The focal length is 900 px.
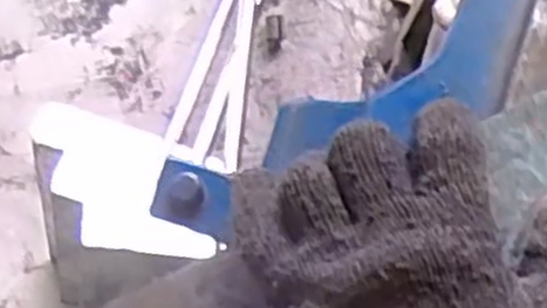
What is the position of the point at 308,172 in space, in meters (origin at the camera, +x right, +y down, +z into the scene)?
(0.014, 0.007, 0.353)

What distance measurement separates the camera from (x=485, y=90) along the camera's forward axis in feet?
1.323

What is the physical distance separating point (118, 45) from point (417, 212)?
89.0 centimetres

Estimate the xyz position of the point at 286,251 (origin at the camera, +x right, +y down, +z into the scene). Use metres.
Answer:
(0.005, 0.038, 0.356)

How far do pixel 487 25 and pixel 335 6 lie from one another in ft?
2.642

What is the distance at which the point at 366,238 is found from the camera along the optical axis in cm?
34.2

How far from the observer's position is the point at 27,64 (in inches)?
45.74

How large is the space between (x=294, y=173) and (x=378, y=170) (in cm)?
3.3

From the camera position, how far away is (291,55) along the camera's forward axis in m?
1.188

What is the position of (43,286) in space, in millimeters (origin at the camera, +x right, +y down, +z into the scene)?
(-297, 171, 1160)

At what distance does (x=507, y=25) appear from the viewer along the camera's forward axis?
404 mm

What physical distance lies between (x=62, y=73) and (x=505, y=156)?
2.865ft

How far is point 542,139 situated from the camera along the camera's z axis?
0.385m

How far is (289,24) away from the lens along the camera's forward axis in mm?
1191

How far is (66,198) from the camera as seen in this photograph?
865 millimetres

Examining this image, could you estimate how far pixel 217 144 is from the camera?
0.919 meters
